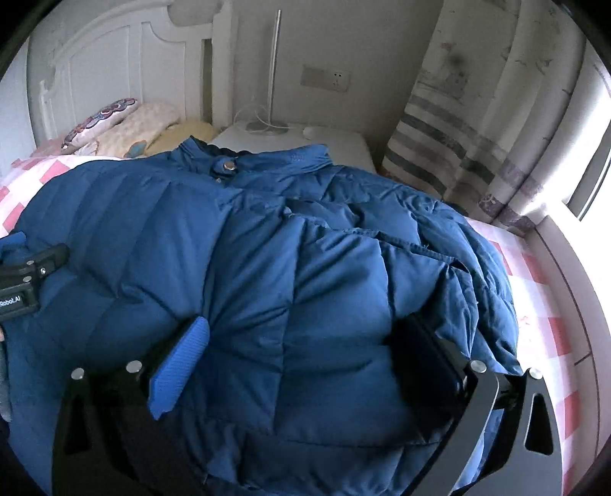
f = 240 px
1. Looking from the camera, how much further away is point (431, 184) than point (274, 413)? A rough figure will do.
approximately 0.48 m
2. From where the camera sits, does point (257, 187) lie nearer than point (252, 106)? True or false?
true
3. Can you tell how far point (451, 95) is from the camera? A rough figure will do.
approximately 0.41 m
